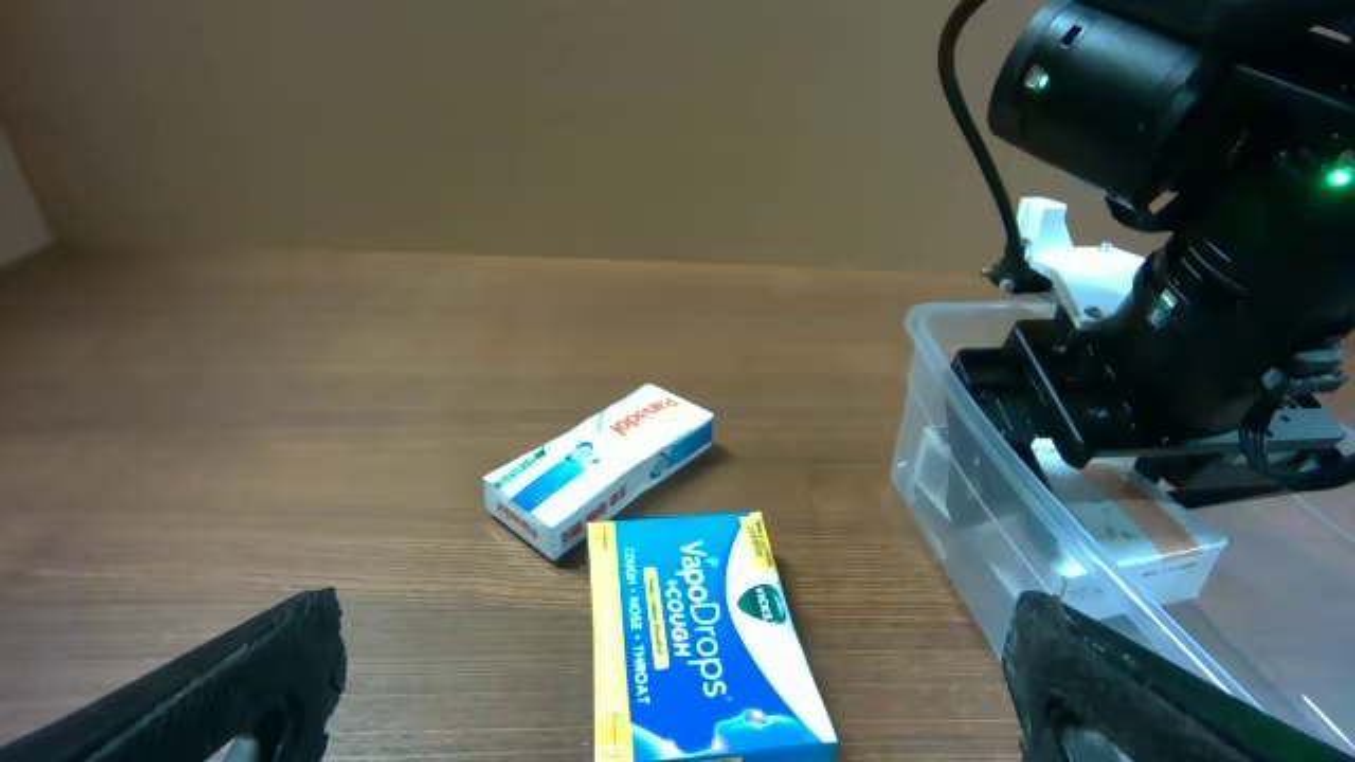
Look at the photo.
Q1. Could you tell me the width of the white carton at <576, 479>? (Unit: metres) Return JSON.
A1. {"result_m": 0.047}

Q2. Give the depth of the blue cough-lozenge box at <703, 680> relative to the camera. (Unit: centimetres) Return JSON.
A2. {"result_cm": 24.1}

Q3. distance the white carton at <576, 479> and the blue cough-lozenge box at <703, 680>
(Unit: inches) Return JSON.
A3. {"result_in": 4.7}

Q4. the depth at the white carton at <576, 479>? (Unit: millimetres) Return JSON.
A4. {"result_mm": 328}

